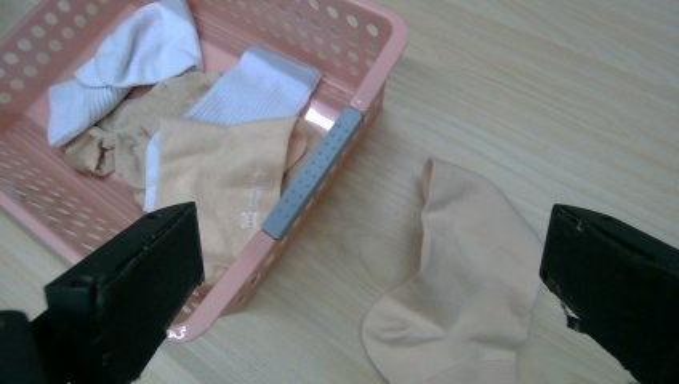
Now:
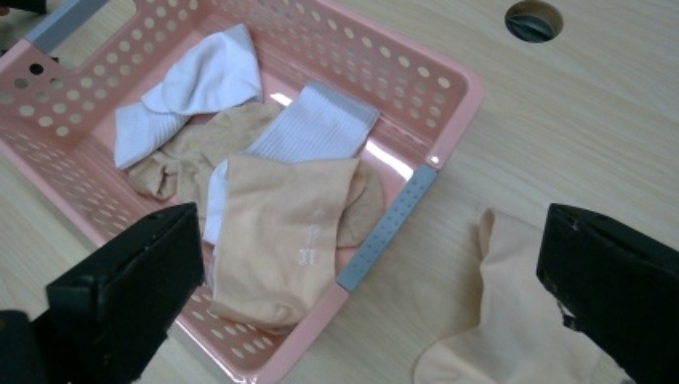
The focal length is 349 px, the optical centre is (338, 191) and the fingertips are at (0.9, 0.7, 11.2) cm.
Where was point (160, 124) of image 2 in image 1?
[95, 98]
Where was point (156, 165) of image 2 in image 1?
[92, 141]
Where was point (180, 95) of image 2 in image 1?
[114, 67]
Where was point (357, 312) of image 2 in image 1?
[304, 272]
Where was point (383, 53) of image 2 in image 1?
[312, 6]
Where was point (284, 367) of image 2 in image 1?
[207, 319]
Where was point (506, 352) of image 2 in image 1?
[450, 297]
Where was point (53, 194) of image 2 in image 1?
out of view
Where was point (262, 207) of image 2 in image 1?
[199, 171]
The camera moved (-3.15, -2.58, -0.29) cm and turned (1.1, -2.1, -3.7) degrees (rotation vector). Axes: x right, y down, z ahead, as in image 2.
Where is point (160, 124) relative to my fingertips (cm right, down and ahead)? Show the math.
Same point in image 1: (95, 98)
Lens distortion: small
With the camera's turn undone = (95, 98) rotated by (-1.1, 2.1, 3.7) degrees = (121, 93)
Disparity in x = 121 - 160 = -39 px
Pixels from centre = 121 - 338 = -217 px
Depth = (focal length * move right - pixels from centre * move ahead) / disparity = (349 * (-3.15) - (-217) * (-0.29)) / (-39) = (-1099.35 - 62.93) / (-39) = -1162.28 / (-39) = 29.8 cm
Right of the camera = (x - centre x) * depth / focal length = (160 - 338) * 29.8 / 349 = -15.2 cm
Down from the camera = (y - centre y) * depth / focal length = (124 - 191) * 29.8 / 349 = -5.7 cm
Offset = (right, down, depth) - fingertips = (-15.2, -5.7, 29.8) - (0.9, 0.7, 11.2) = (-16.1, -6.4, 18.6) cm
Would closing now pinch that exact spot? no
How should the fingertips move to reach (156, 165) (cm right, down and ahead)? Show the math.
Same point in image 1: (92, 141)
Lens distortion: small
With the camera's turn undone = (92, 141) rotated by (-1.1, 2.1, 3.7) degrees = (115, 134)
Disparity in x = 115 - 156 = -41 px
Pixels from centre = 115 - 338 = -223 px
Depth = (focal length * move right - pixels from centre * move ahead) / disparity = (349 * (-3.15) - (-223) * (-0.29)) / (-41) = (-1099.35 - 64.67) / (-41) = -1164.02 / (-41) = 28.4 cm
Right of the camera = (x - centre x) * depth / focal length = (156 - 338) * 28.4 / 349 = -14.8 cm
Down from the camera = (y - centre y) * depth / focal length = (165 - 191) * 28.4 / 349 = -2.1 cm
Offset = (right, down, depth) - fingertips = (-14.8, -2.1, 28.4) - (0.9, 0.7, 11.2) = (-15.7, -2.8, 17.2) cm
Would closing now pinch that exact spot? no
